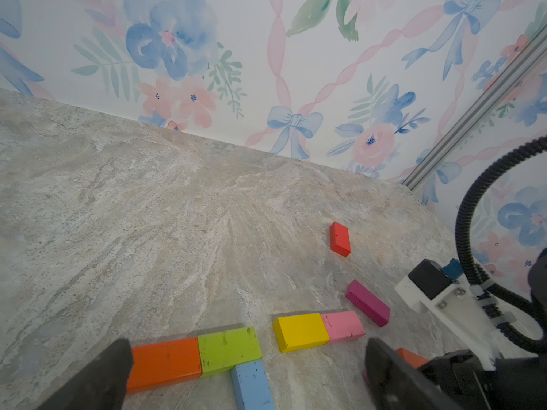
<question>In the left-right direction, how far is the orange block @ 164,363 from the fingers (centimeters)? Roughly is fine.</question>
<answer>7 to the left</answer>
